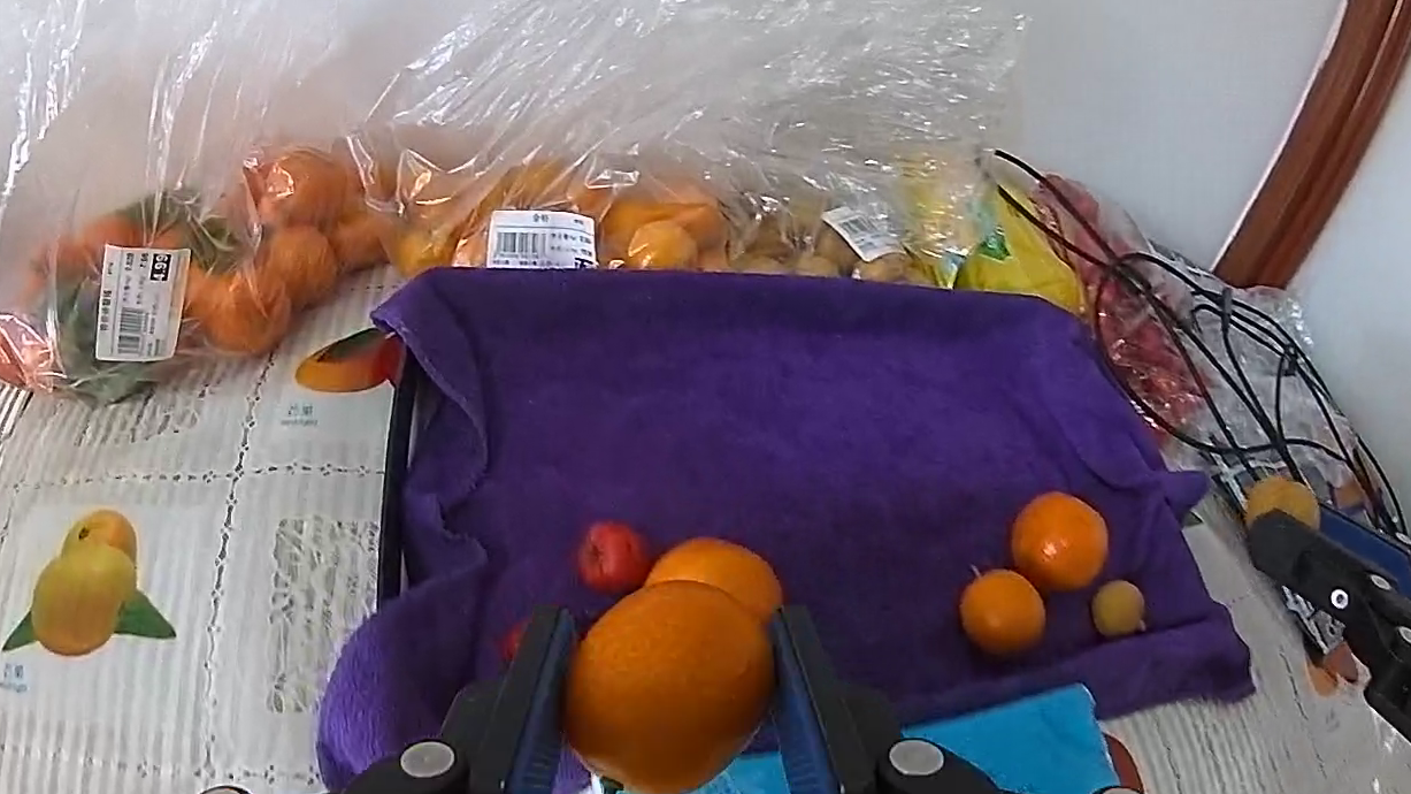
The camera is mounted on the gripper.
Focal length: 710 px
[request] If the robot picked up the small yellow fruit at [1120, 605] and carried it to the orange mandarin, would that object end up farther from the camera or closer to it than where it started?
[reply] closer
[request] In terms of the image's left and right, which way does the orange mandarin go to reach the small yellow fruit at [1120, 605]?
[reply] right
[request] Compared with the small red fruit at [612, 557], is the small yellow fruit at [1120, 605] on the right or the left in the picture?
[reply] right
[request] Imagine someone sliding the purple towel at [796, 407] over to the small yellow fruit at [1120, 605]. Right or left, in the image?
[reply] right
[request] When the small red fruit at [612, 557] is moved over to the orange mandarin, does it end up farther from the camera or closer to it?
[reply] closer
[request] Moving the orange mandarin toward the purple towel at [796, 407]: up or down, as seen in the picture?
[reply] up
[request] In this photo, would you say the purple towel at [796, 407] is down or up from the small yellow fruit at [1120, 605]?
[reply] up
